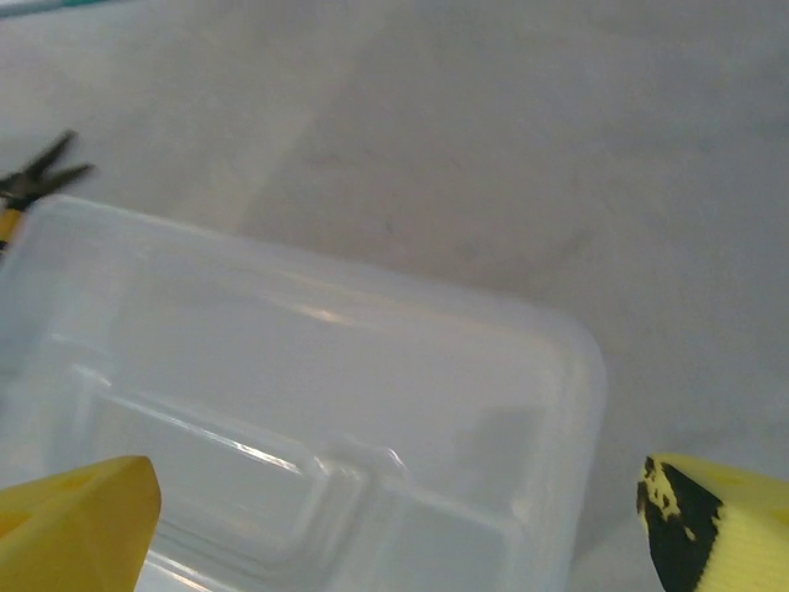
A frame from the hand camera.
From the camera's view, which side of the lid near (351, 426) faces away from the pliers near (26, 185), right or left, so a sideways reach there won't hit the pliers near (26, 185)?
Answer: Right.
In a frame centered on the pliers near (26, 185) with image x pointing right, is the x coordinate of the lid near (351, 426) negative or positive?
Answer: Positive.
